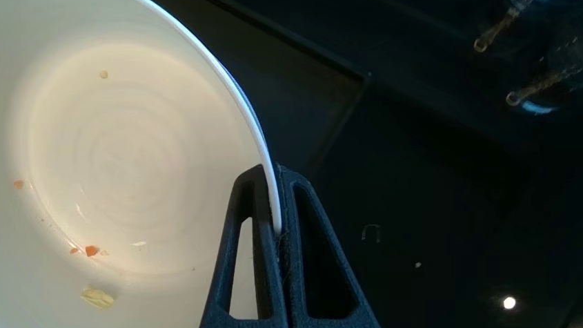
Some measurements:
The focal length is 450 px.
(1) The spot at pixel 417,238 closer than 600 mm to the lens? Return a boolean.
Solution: true
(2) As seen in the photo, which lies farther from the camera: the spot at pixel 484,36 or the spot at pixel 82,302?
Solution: spot at pixel 484,36
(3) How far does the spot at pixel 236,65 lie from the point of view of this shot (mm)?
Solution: 359
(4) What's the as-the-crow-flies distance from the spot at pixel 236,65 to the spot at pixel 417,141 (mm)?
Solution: 153
